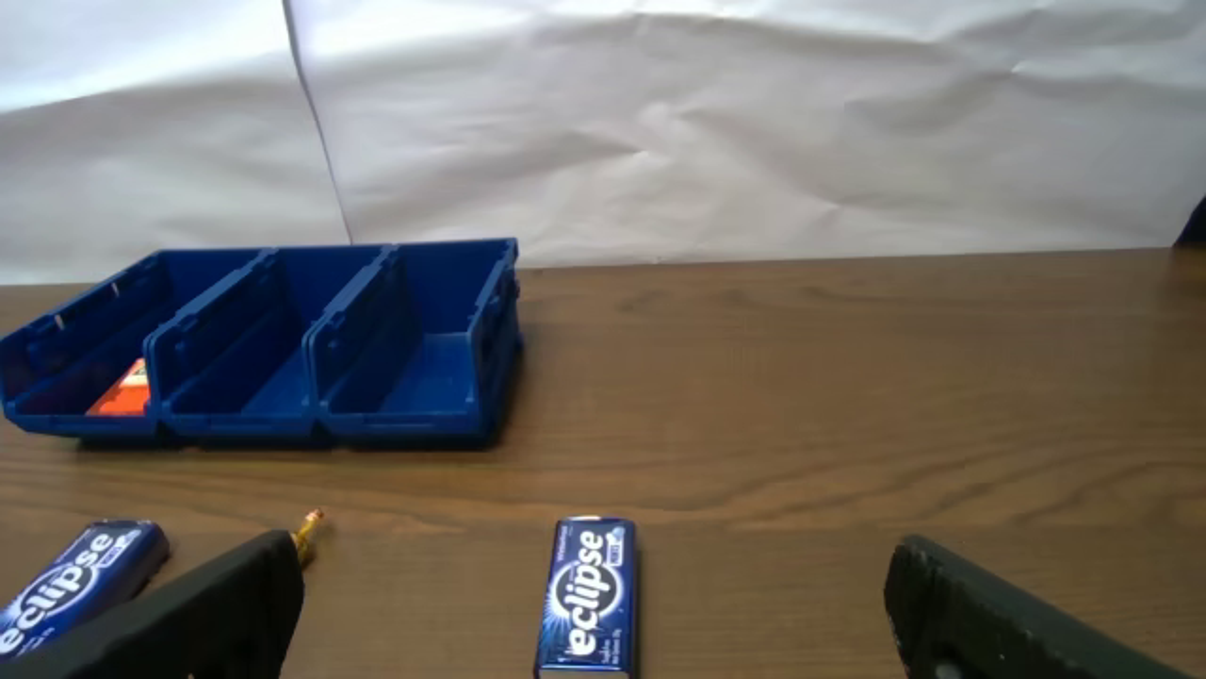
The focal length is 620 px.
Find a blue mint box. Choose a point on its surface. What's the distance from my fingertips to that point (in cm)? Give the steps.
Where the fingertips would meet: at (601, 535), depth: about 9.9 cm
Blue mint box: at (588, 629), depth: about 24.6 cm
Forward = object depth - fingertip depth = 24.6 - 9.9 = 14.7 cm
Right of the fingertips: about -0.4 cm
Down from the fingertips: about 8.3 cm
Distance = sqrt(forward^2 + right^2 + down^2) = sqrt(14.7^2 + (-0.4)^2 + 8.3^2) = 16.9 cm
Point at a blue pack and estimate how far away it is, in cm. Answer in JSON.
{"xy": [98, 574], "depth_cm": 28.4}
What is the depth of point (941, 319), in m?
0.49
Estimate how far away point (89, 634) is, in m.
0.06
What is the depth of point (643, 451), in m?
0.38
